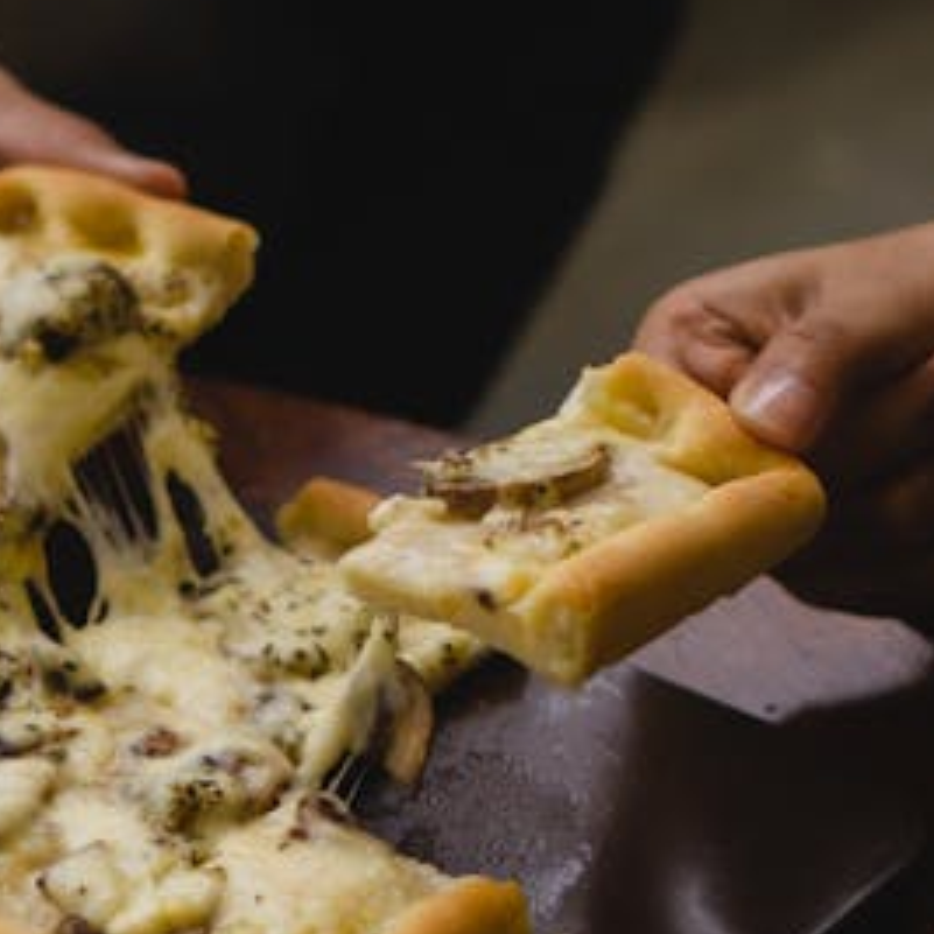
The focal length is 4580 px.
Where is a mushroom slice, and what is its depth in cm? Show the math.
Position in the image: (519, 473)
Endpoints: (421, 487), (610, 460)
Span in pixels = √((610 - 421)² + (487 - 460)²) = 191 px
Real span ≈ 4.0 cm
Distance = focal length × real span / span in pixels = 4580 × 4.0 / 191 = 95.9 cm
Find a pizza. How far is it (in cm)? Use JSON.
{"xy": [103, 673], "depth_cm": 98.2}
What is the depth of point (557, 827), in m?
0.950
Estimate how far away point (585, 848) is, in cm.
94.2
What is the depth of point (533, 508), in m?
0.950
